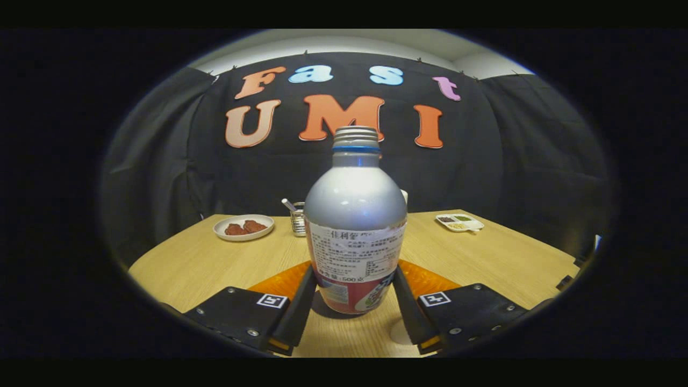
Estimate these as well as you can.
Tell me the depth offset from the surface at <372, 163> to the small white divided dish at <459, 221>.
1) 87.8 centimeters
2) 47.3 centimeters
2
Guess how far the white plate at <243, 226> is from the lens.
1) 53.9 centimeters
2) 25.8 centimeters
1
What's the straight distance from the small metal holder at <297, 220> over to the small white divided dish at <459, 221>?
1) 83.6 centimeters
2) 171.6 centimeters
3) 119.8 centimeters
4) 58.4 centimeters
4
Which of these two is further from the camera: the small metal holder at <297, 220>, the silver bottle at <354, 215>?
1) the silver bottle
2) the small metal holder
2
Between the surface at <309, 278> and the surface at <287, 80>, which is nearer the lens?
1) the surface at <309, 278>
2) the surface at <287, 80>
1
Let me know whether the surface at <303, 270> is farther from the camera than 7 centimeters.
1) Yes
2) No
1
